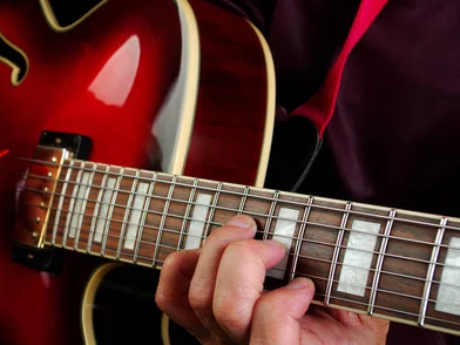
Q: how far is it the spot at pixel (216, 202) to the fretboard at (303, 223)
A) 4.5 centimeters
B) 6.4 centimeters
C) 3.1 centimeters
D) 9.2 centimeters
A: B)
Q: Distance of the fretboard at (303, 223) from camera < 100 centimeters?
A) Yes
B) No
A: A)
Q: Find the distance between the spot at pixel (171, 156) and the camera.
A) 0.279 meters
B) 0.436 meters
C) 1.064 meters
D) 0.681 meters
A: D)
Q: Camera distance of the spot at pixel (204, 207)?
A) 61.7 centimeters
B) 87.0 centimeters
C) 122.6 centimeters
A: A)
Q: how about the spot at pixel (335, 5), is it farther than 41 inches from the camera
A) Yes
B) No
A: B)
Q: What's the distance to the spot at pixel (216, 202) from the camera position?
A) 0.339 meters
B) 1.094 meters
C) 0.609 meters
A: C)
